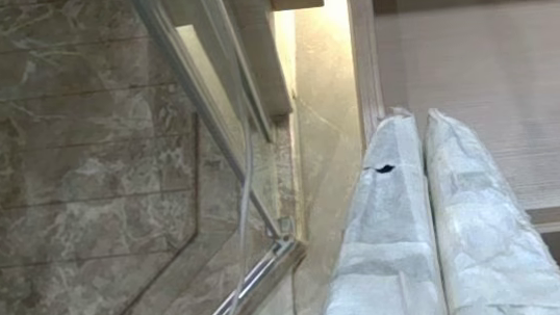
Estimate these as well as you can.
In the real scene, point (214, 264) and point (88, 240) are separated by 16.5cm, point to point.
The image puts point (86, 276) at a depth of 87.2cm.
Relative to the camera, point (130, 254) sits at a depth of 88.0cm.
